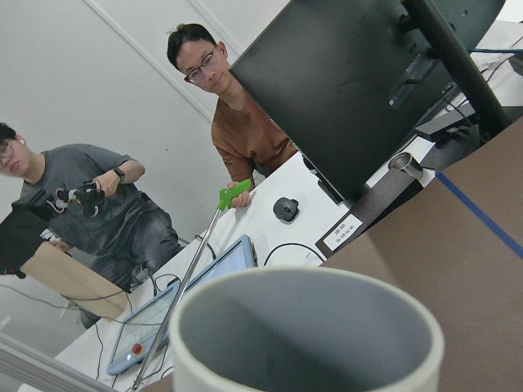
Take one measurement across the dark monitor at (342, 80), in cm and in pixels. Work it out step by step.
Actual span ≈ 25.7 cm
Opposite edges: (285, 131), (408, 24)
Span in the image = √((408 − 285)² + (131 − 24)²) = 163 px
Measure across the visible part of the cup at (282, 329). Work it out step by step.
Actual span ≈ 8.4 cm
Opposite edges: (170, 329), (440, 329)
Span in the image = 440 − 170 = 270 px
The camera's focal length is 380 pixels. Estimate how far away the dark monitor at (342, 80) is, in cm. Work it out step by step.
Depth = focal length × actual span / span in the image = 380 × 25.7 / 163 = 59.9 cm
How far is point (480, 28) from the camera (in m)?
0.717
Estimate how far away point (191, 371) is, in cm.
9.6
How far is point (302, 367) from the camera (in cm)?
16.0
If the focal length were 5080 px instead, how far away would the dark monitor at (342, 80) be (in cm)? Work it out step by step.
Depth = focal length × actual span / span in the image = 5080 × 25.7 / 163 = 801.0 cm
